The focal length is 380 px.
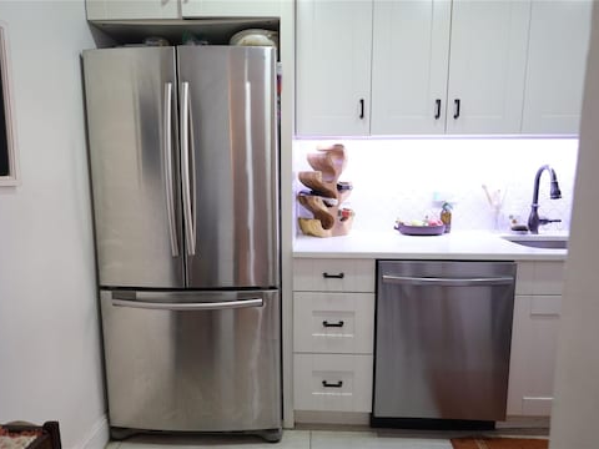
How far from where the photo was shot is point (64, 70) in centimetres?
147

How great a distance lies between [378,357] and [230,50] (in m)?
1.50

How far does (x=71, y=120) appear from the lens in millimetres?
1529

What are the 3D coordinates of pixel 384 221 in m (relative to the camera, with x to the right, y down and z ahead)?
(0.51, -0.02, 2.29)

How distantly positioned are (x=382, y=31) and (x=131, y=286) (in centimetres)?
167

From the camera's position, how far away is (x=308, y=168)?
2.26m

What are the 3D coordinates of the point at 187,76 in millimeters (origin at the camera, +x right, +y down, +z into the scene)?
(-458, -607, 1570)

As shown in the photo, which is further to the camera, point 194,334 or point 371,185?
point 371,185

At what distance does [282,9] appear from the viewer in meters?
1.62

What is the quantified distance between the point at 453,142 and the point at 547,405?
4.66 feet

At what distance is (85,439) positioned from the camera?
5.47 ft

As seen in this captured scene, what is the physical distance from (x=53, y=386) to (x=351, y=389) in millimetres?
1251

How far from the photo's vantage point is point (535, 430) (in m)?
1.89

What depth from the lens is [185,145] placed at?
1582 millimetres

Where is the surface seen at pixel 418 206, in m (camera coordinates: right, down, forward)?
(0.71, -0.11, 2.27)

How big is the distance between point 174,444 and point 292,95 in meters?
1.74

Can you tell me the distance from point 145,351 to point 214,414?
0.44 meters

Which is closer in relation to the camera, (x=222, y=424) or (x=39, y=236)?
(x=39, y=236)

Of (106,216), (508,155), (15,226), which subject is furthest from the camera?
(508,155)

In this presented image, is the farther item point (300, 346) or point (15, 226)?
point (300, 346)

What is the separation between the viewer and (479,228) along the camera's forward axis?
7.44 ft

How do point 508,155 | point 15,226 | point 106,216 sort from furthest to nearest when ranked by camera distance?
1. point 508,155
2. point 106,216
3. point 15,226

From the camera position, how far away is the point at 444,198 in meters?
2.24
